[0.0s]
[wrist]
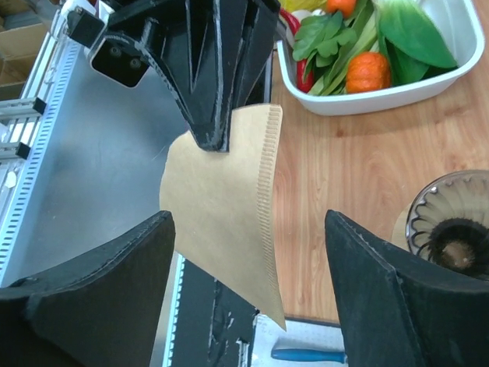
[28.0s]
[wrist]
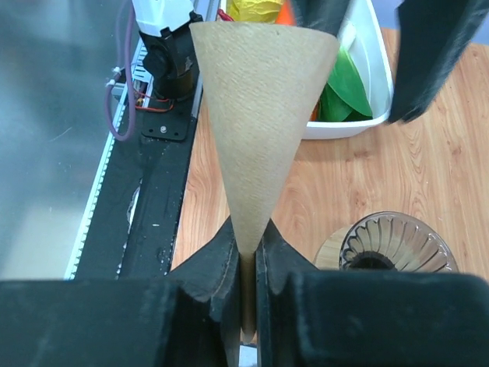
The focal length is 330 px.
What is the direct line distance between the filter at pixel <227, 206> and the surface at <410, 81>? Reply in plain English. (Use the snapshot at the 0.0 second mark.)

A straight line from the filter at pixel <227, 206> to the surface at <410, 81> would be 42.7 centimeters long.

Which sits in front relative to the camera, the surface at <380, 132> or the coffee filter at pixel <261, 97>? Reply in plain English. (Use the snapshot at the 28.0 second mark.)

Comparing how far the surface at <380, 132> and the coffee filter at pixel <261, 97> are from the camera, the nearer is the coffee filter at pixel <261, 97>.

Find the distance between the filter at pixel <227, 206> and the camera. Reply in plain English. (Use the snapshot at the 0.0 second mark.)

The range from the camera to the filter at pixel <227, 206> is 15.7 centimeters.

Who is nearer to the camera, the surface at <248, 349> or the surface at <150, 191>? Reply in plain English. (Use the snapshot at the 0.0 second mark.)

Checking the surface at <248, 349> against the surface at <150, 191>, the one with less depth is the surface at <248, 349>.

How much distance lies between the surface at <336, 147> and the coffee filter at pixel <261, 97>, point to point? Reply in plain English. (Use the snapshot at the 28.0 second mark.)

distance from the surface at <336, 147> to the coffee filter at pixel <261, 97> is roughly 49.8 centimeters

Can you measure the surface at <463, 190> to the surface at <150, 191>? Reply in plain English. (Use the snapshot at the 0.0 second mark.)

Between the surface at <463, 190> and the surface at <150, 191>, the distance is 45.8 centimeters.

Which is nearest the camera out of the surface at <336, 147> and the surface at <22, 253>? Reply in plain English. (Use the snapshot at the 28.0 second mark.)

Between the surface at <336, 147> and the surface at <22, 253>, the one closer to the camera is the surface at <22, 253>.

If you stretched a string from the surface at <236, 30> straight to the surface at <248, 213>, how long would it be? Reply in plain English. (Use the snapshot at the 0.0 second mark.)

In the real scene, the surface at <236, 30> and the surface at <248, 213> are separated by 8.5 centimeters, point to point.

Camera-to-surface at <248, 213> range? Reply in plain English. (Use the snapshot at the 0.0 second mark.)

Measured from the camera, the surface at <248, 213> is 14.6 centimeters away.

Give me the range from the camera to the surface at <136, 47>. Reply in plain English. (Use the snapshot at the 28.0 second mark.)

Measured from the camera, the surface at <136, 47> is 60.1 centimeters away.

